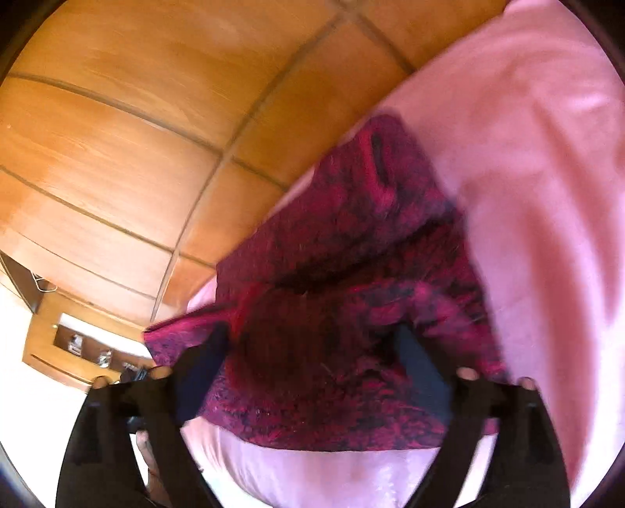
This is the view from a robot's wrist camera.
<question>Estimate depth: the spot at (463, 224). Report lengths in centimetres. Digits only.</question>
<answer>14.3</answer>
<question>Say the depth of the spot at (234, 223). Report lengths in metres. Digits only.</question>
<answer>0.611</answer>
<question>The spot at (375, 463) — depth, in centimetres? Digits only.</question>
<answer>12.2</answer>
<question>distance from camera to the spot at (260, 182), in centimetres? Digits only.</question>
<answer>52.7</answer>
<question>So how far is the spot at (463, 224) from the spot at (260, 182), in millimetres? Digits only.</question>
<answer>472</answer>
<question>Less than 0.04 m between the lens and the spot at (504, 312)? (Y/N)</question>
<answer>N.</answer>
